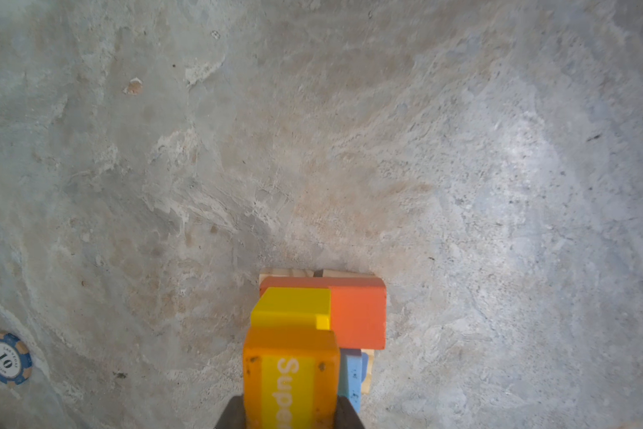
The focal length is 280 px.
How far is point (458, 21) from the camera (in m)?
0.129
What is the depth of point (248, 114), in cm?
15.2
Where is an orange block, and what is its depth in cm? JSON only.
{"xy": [359, 293], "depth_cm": 13.0}
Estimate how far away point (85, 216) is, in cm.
18.0
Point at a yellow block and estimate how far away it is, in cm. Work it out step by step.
Location: (290, 359)
Edge pixels: (244, 405), (335, 405)
Apparent span = 335 - 244 = 91 px
Actual span ≈ 2.6 cm
Depth = focal length * actual span / apparent span = 280 * 2.6 / 91 = 8.0 cm
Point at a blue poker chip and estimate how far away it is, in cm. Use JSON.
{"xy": [7, 357], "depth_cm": 21.0}
